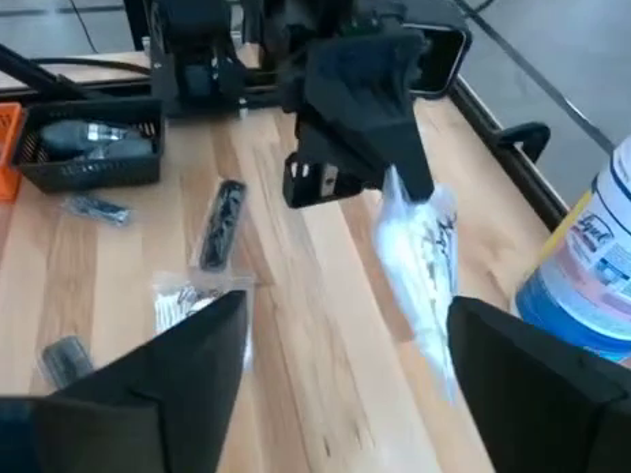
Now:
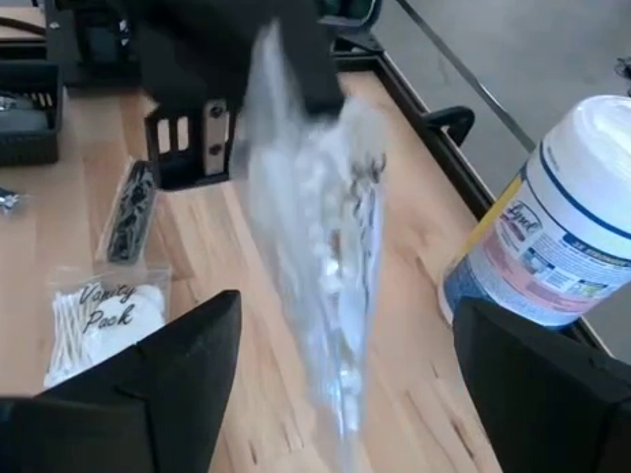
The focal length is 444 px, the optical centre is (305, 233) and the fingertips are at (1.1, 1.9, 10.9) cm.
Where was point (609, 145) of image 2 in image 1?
out of view
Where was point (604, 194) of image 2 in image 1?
out of view
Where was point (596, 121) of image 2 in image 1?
out of view
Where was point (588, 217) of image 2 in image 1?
out of view
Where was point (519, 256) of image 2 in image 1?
[591, 267]
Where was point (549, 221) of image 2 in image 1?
[621, 231]
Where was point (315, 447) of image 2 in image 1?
[385, 447]
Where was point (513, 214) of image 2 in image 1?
[583, 226]
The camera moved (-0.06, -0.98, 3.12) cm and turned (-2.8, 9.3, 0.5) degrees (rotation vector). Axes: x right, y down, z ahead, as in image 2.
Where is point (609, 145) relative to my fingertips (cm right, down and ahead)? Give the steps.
Same point in image 1: out of view, so can't triangulate
Estimated depth ≈ 26.4 cm
Right of the camera ≈ 18.3 cm
Down from the camera ≈ -5.3 cm
From the fingertips = (right, down, depth) − fingertips = (18.3, -5.3, 26.4) − (1.1, 1.9, 10.9) = (17.2, -7.2, 15.5) cm
Between the fingers? no
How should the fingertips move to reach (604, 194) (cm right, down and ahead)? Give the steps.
Same point in image 1: out of view, so can't triangulate
Estimated depth ≈ 25.7 cm
Right of the camera ≈ 17.5 cm
Down from the camera ≈ -2.3 cm
From the fingertips = (right, down, depth) − fingertips = (17.5, -2.3, 25.7) − (1.1, 1.9, 10.9) = (16.4, -4.2, 14.8) cm
Between the fingers? no
